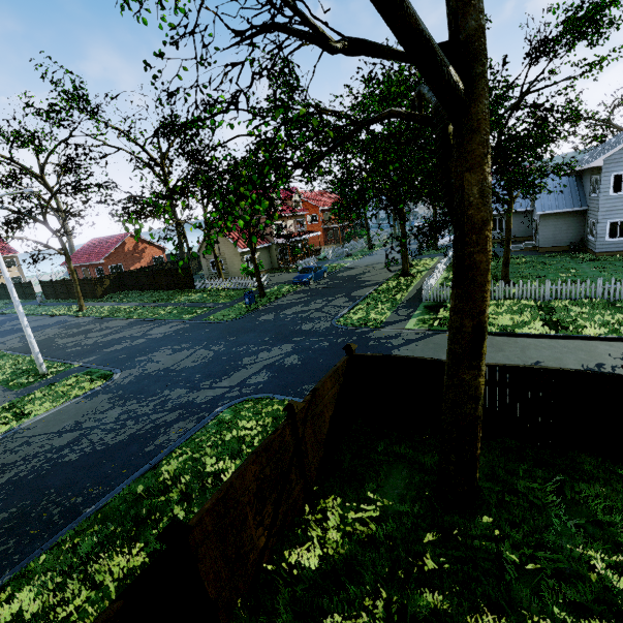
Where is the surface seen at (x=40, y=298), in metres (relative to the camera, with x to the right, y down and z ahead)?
(-34.30, -1.74, 42.64)

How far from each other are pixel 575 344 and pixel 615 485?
7.53 metres

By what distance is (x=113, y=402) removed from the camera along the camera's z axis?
42.5ft

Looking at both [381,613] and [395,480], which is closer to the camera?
[381,613]

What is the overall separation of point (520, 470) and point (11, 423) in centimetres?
1618

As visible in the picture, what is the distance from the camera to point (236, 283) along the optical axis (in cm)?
3117

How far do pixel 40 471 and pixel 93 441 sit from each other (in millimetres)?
1365

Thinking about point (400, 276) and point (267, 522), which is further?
point (400, 276)

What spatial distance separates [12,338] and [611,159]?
4430 cm

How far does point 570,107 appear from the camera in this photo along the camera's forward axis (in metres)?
11.7

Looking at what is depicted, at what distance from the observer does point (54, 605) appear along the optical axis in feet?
19.1

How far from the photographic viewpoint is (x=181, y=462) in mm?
8958

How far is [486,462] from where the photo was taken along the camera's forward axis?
6837mm

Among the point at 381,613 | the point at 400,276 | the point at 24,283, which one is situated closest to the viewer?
the point at 381,613

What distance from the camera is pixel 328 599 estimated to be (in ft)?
16.4

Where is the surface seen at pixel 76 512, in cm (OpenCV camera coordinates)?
(-542, 465, 786)

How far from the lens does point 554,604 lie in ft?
14.7

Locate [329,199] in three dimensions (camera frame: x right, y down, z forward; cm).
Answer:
(308, -1939, 5690)

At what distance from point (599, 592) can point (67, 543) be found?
30.5 feet

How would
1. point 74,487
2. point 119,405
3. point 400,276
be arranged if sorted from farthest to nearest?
point 400,276, point 119,405, point 74,487

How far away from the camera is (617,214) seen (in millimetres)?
21553

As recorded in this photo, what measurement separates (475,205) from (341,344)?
10.9 m

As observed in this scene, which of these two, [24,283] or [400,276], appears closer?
[400,276]
